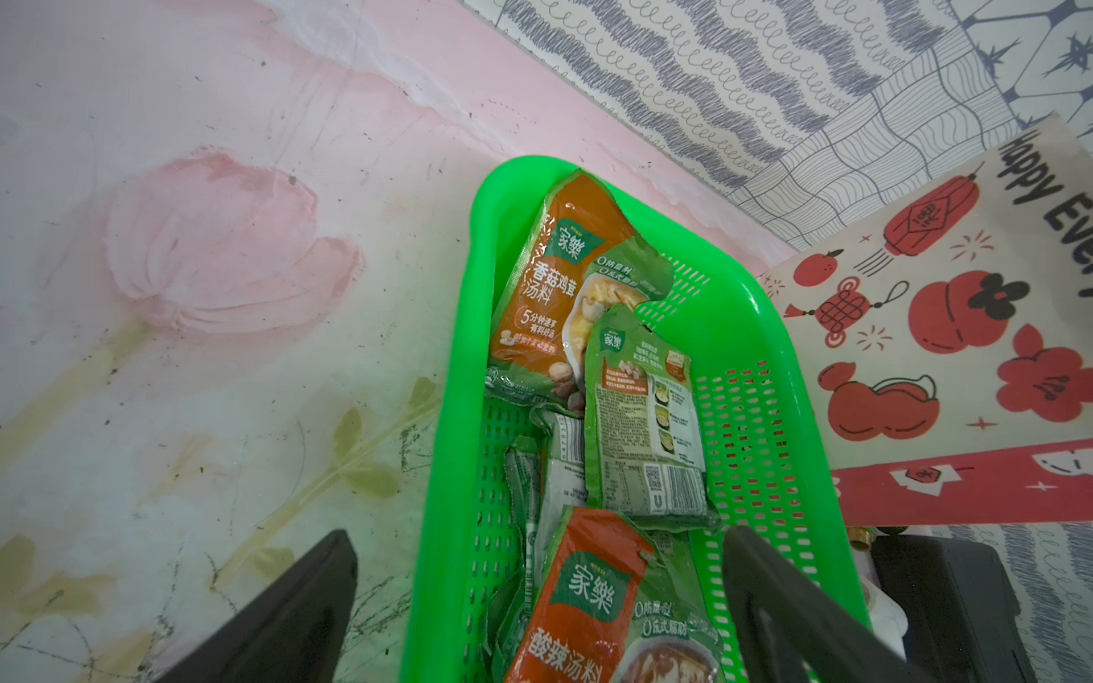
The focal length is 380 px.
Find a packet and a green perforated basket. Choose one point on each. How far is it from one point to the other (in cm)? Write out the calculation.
Packet: at (590, 266), depth ≈ 27.3 cm
Green perforated basket: at (772, 489), depth ≈ 26.6 cm
Offset in the image plane ≈ 19.3 cm
Depth offset = 27.3 - 26.6 = 0.7 cm
Total distance = √(offset in the image plane² + depth offset²) = √(19.3² + 0.7²) = 19.3 cm
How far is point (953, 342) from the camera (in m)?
0.240
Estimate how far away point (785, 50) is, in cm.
43.5
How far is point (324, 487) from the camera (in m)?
0.191
